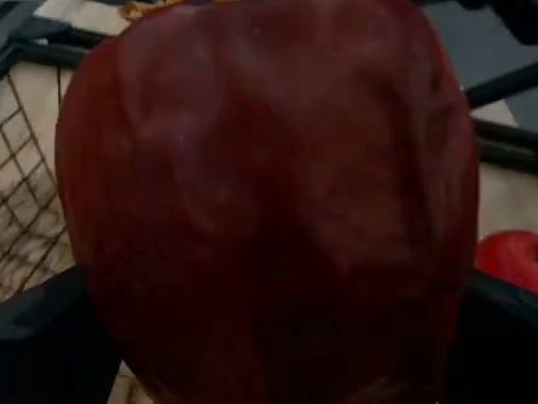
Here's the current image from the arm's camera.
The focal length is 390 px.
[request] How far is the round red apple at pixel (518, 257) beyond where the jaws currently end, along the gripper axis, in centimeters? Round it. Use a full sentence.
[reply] Projected onto the approach axis, the distance from the fingertips to the round red apple at pixel (518, 257) comes to 21 centimeters.
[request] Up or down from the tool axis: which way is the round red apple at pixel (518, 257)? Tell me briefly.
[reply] You'd move down.
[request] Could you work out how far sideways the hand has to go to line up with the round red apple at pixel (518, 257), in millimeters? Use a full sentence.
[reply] The left/right gap between the gripper fingers and the round red apple at pixel (518, 257) measures 238 millimeters right.
